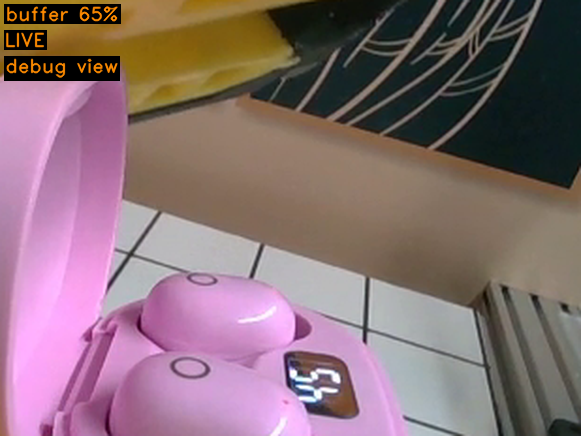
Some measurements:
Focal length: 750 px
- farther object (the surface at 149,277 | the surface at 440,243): the surface at 440,243
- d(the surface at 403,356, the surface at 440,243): 0.187m
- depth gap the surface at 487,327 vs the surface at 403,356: 0.097m
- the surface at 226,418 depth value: 0.071m
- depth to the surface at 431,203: 0.731m
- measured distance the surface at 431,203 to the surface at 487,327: 0.128m
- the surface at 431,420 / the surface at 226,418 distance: 0.478m
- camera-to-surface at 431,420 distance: 0.522m
